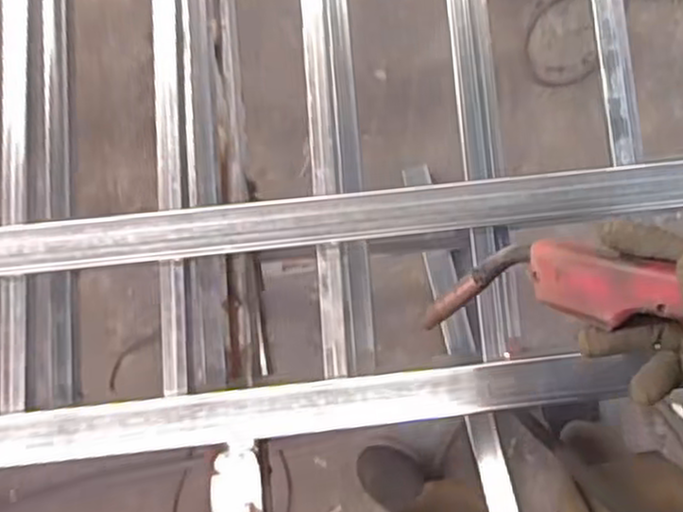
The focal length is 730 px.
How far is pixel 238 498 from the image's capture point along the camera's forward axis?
2.353ft

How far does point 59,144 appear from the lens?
2.381 feet

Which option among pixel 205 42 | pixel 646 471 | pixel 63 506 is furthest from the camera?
pixel 63 506

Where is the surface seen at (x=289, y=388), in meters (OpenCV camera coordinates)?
(-0.036, 0.103, 0.631)

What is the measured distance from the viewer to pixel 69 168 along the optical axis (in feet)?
2.393

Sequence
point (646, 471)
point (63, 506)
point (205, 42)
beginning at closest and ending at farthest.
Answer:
point (646, 471) → point (205, 42) → point (63, 506)

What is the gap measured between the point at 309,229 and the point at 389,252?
73.8 cm

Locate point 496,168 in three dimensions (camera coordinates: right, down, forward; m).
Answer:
(0.140, -0.079, 0.645)

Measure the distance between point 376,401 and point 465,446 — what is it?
80.1 cm

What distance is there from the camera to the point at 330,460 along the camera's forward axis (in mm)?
1445

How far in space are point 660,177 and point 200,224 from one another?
0.386 meters

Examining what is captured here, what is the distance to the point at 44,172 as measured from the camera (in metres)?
0.705

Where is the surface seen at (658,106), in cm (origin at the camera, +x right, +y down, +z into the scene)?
(63.4, -29.6, 135.9)

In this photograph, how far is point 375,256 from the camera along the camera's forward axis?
1357 millimetres

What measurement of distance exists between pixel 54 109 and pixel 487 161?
0.400 metres

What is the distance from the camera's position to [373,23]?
1.405 m

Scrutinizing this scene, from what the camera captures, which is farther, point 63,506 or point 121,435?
point 63,506

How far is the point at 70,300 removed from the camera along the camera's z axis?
28.47 inches

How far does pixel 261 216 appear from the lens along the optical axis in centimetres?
63.2

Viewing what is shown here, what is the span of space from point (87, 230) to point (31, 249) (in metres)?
0.047

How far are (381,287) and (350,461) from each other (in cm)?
32.7

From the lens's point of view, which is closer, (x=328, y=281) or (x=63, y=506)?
(x=328, y=281)
